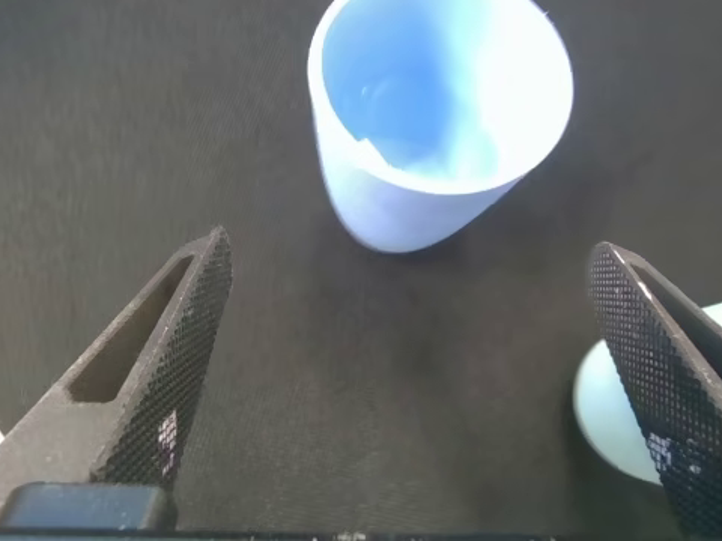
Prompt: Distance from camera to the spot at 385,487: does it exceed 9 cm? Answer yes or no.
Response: yes

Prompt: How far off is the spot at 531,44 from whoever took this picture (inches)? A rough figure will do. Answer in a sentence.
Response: Seen from the camera, the spot at 531,44 lies at a depth of 6 in.

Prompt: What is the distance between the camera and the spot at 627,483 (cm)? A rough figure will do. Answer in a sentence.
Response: The spot at 627,483 lies at roughly 21 cm from the camera.

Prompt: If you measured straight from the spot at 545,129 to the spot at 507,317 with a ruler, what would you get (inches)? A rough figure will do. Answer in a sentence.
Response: From the spot at 545,129 to the spot at 507,317 it is 4 in.

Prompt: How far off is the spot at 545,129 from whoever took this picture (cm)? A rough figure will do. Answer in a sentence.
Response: The spot at 545,129 sits 15 cm from the camera.

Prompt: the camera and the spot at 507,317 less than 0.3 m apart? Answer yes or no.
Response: yes

